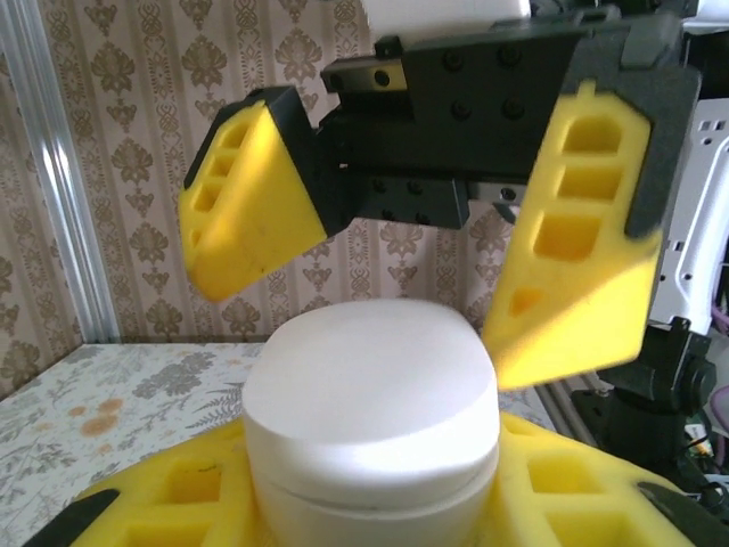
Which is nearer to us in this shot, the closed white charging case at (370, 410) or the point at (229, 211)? The closed white charging case at (370, 410).
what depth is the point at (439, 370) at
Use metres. About 0.064 metres.
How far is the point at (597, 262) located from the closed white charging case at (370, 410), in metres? About 0.049 metres.
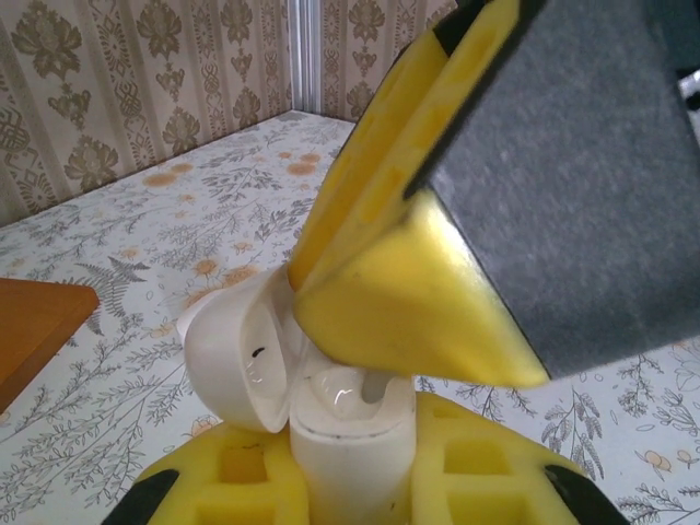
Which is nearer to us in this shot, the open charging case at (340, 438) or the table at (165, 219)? The open charging case.
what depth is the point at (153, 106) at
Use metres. About 0.565 metres.
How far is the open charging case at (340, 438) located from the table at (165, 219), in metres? About 0.458 metres.
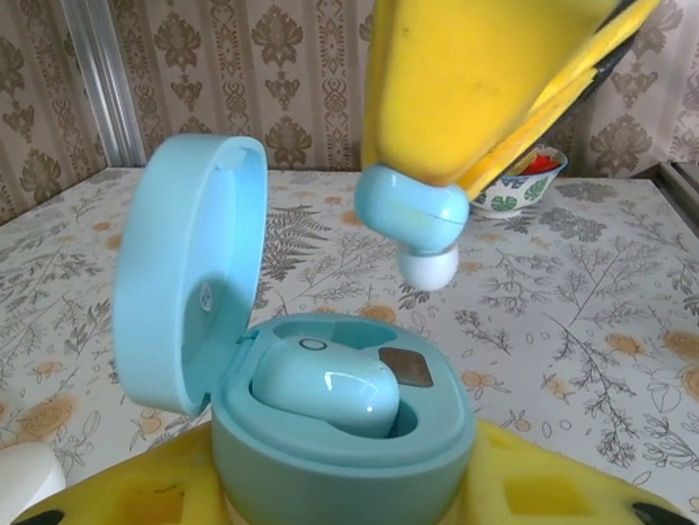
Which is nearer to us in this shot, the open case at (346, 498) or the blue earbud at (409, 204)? The open case.
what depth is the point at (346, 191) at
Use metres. About 0.591 metres.
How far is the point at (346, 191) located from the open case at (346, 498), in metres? About 0.543 metres.
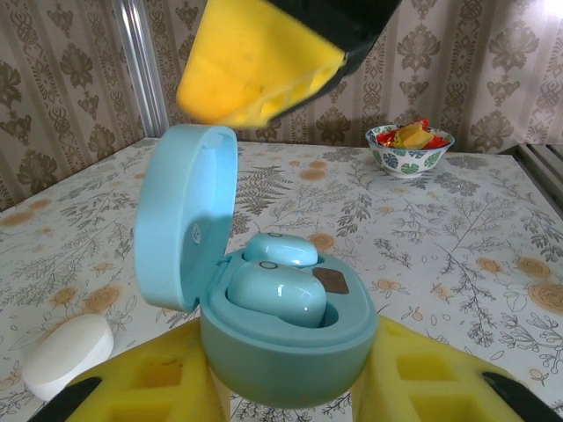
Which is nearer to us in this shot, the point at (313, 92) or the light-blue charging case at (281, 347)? The light-blue charging case at (281, 347).
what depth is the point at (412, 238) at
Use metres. About 0.368 metres.
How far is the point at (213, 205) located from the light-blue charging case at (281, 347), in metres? About 0.050 metres.
